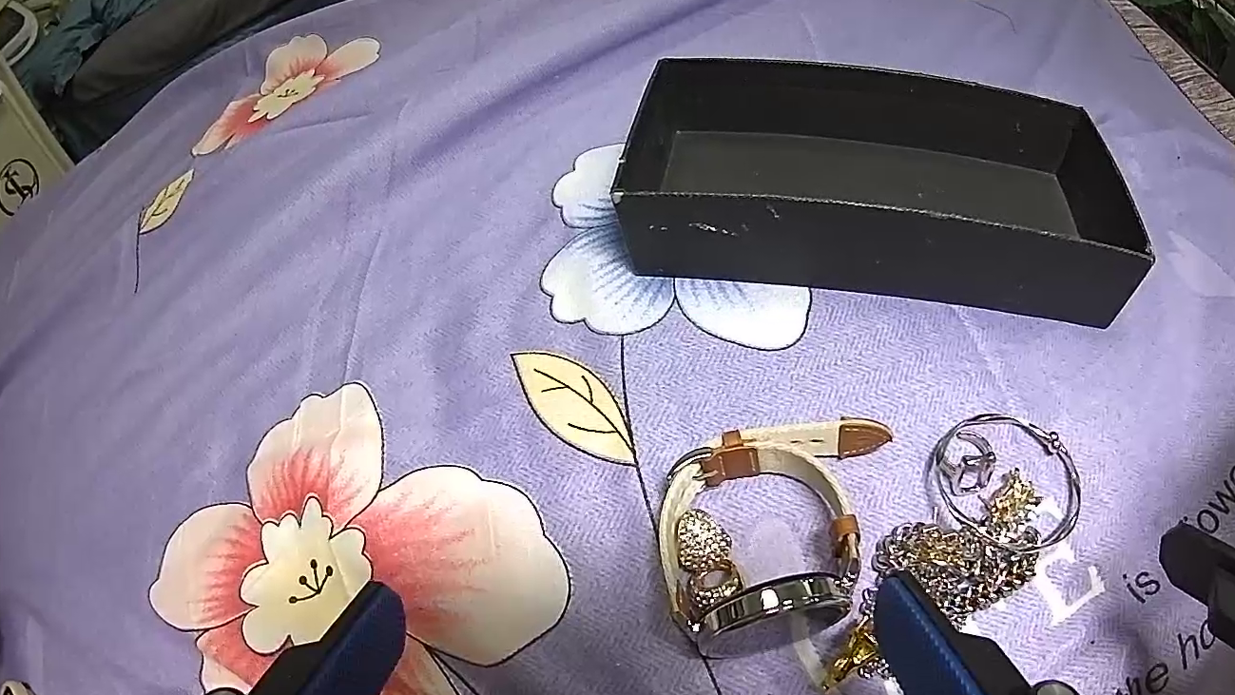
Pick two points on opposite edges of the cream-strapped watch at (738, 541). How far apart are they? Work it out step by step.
True size ≈ 5.5 cm
Endpoints: (659, 550), (859, 528)
Size in the image = √((859 - 659)² + (550 - 528)²) = 201 px
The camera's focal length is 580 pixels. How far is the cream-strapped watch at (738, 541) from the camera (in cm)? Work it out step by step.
Distance = focal length · true size / size in the image = 580 · 5.5 / 201 = 15.9 cm
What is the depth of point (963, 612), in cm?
14.3
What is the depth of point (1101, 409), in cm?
16.1
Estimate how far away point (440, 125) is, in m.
0.25
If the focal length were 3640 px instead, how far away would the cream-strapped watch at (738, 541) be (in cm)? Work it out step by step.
Distance = focal length · true size / size in the image = 3640 · 5.5 / 201 = 99.6 cm
